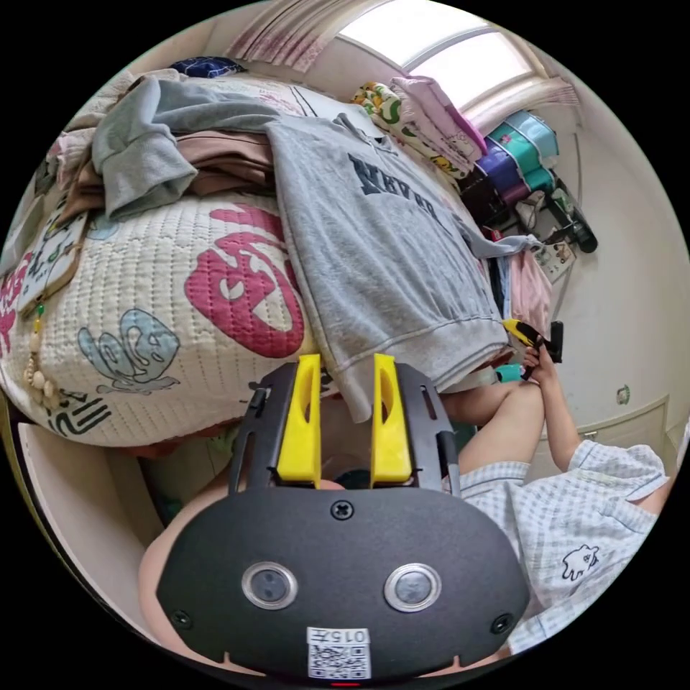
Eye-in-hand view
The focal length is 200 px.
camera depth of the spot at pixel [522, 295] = 67 centimeters
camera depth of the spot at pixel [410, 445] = 7 centimeters
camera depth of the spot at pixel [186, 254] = 14 centimeters
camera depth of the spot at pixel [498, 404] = 59 centimeters
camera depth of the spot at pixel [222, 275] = 16 centimeters
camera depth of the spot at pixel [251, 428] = 7 centimeters
